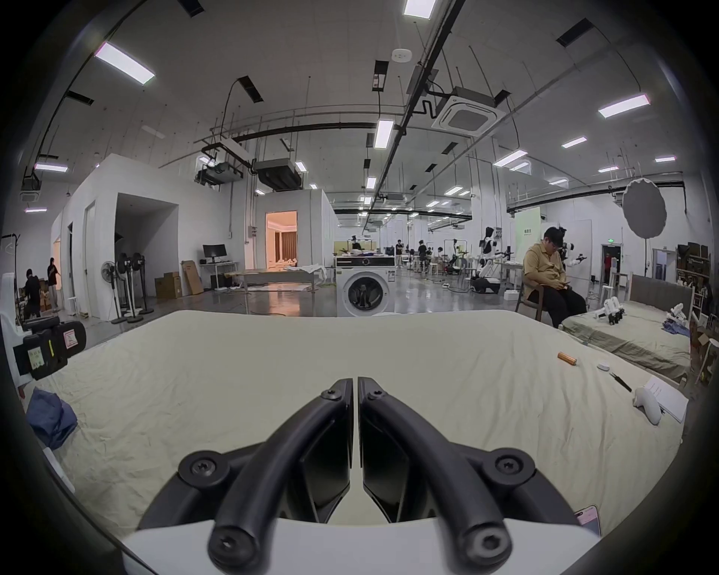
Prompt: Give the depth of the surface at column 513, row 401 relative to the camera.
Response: ~0.340 m

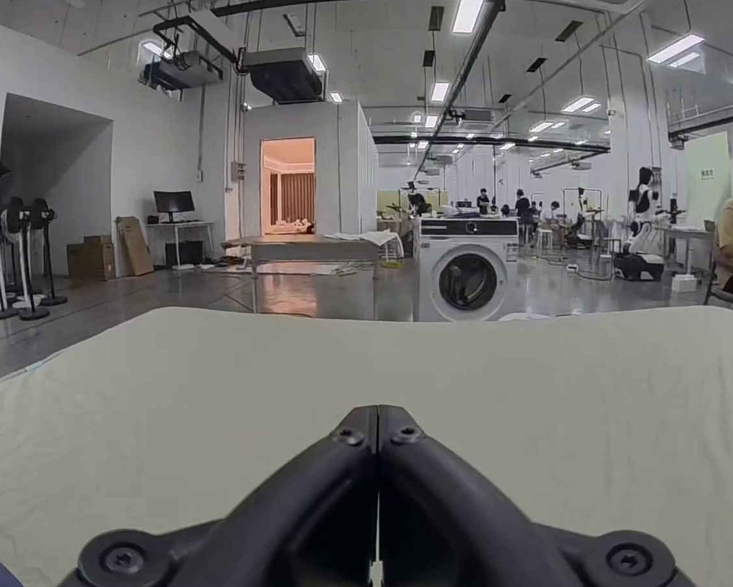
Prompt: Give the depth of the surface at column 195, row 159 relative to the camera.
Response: ~5.906 m

